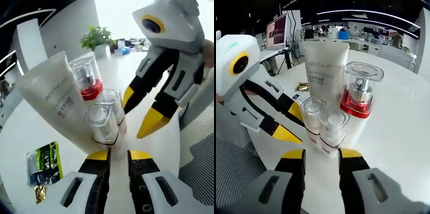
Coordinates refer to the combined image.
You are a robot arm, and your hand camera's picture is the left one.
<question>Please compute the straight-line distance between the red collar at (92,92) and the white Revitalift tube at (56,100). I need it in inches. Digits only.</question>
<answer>2.1</answer>
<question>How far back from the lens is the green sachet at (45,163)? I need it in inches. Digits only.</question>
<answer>7.1</answer>
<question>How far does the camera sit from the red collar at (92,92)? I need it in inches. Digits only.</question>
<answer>4.6</answer>
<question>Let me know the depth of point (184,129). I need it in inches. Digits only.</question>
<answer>6.7</answer>
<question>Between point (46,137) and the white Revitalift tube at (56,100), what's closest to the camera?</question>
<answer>white Revitalift tube at (56,100)</answer>
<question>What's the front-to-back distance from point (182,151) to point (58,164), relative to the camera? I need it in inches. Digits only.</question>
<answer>1.6</answer>
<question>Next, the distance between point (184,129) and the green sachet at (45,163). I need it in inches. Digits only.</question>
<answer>14.6</answer>
